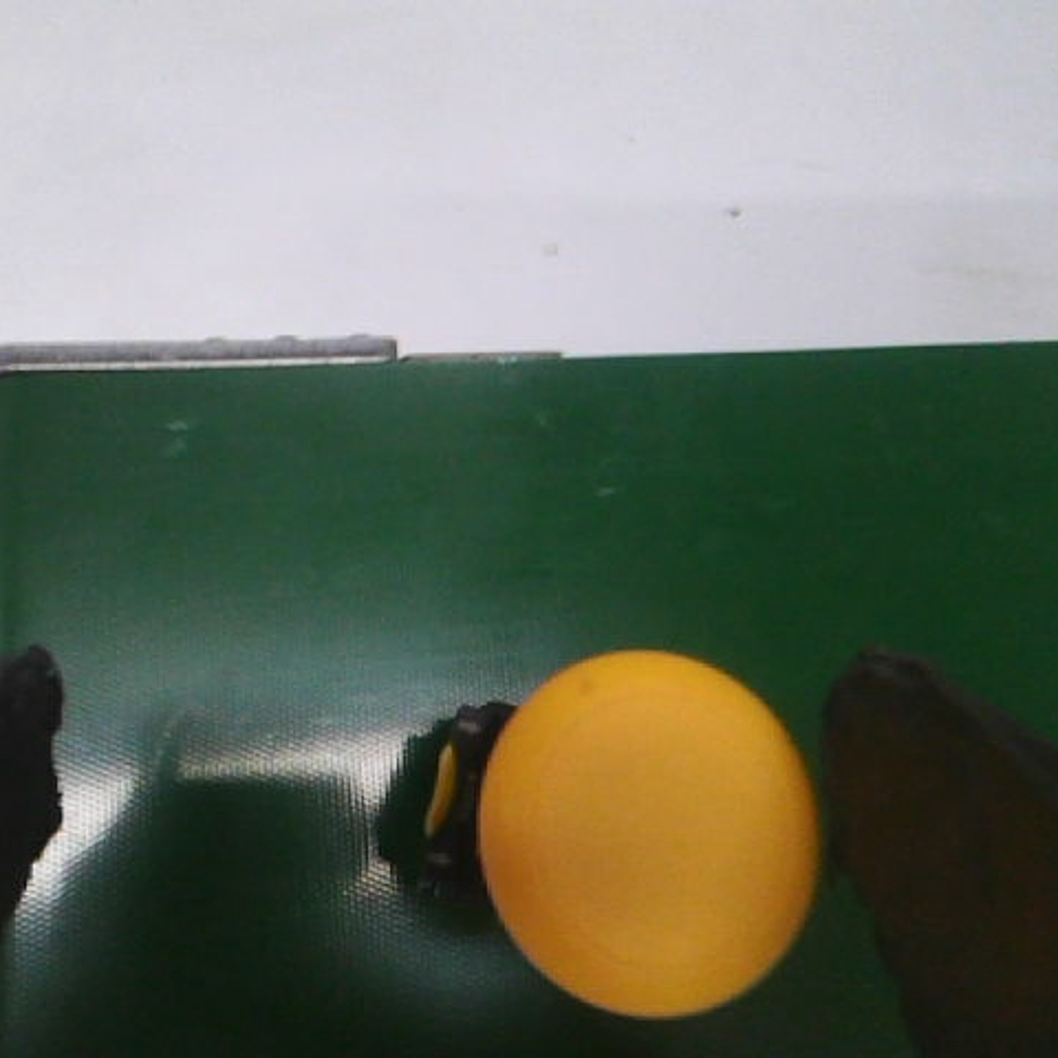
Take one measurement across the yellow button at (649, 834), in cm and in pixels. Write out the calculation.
Actual size ≈ 4.0 cm
Edges: (649, 651), (649, 1015)
Size in the image = 1015 − 651 = 364 px
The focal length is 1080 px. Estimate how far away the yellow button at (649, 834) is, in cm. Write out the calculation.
Depth = focal length × actual size ÷ size in the image = 1080 × 4.0 ÷ 364 = 11.9 cm
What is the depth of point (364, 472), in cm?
20.0
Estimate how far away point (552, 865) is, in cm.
12.2
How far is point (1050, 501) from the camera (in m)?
0.215
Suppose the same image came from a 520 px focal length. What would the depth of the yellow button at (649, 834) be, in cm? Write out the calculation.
Depth = focal length × actual size ÷ size in the image = 520 × 4.0 ÷ 364 = 5.7 cm
